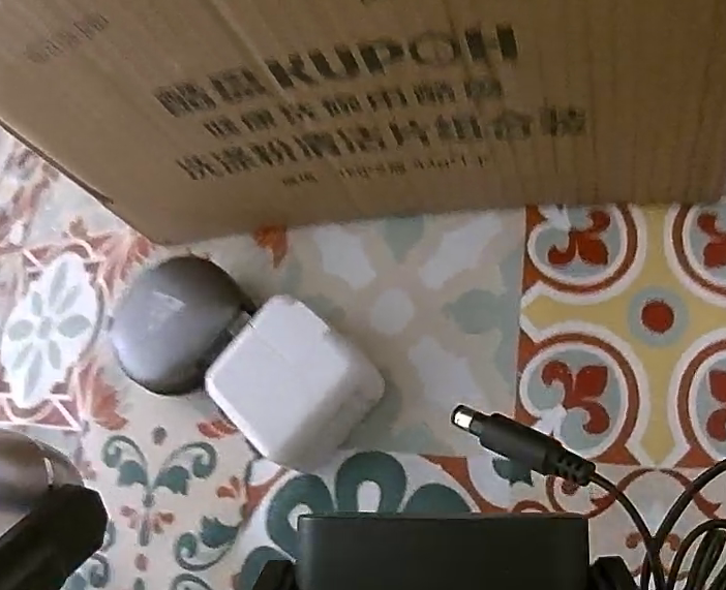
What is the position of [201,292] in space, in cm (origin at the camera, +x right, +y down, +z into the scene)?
(-5.8, -0.2, 22.4)

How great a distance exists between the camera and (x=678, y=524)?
0.525 ft

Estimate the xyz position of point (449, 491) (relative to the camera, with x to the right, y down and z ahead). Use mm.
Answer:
(26, 60, 188)

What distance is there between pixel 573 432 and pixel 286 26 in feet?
0.46

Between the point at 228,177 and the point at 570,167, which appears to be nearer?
the point at 570,167

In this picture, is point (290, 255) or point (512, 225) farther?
point (290, 255)

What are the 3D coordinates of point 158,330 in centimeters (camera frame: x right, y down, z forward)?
(-7.4, 1.1, 22.2)

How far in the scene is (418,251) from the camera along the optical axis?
0.23m

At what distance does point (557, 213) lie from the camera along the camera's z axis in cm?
21.7

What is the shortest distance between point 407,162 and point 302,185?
0.132 feet

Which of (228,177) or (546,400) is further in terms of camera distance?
(228,177)

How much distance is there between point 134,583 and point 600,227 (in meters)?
0.21

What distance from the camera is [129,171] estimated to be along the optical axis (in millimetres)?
215

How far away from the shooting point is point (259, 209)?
23.8cm

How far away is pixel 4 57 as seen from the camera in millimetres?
154

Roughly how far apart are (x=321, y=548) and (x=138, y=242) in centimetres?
22.0

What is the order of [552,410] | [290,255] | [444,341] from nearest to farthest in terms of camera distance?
[552,410] → [444,341] → [290,255]

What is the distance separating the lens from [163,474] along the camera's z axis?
0.750ft

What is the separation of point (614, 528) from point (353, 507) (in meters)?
0.08

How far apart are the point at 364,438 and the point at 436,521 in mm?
110

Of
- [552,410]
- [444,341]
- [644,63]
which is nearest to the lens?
[644,63]

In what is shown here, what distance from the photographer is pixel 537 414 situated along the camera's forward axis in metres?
0.19

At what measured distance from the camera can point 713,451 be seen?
165mm
